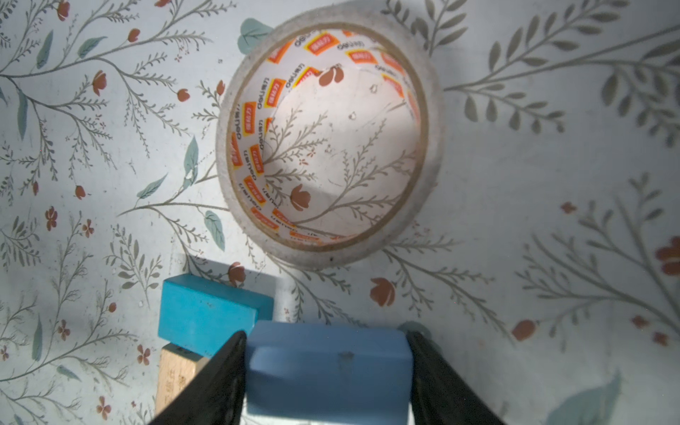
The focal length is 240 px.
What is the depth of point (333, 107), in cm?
11.5
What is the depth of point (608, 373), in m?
0.083
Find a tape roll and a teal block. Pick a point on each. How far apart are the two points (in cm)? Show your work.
Tape roll: pixel (327, 140), depth ≈ 11.5 cm
Teal block: pixel (206, 316), depth ≈ 11.9 cm
Difference in the image plane ≈ 10.1 cm
Depth difference = 11.9 - 11.5 = 0.4 cm
Total distance = sqrt(difference in the image plane^2 + depth difference^2) = sqrt(10.1^2 + 0.4^2) = 10.1 cm
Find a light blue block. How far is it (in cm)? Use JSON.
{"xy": [327, 379], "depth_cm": 8.1}
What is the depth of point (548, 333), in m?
0.088
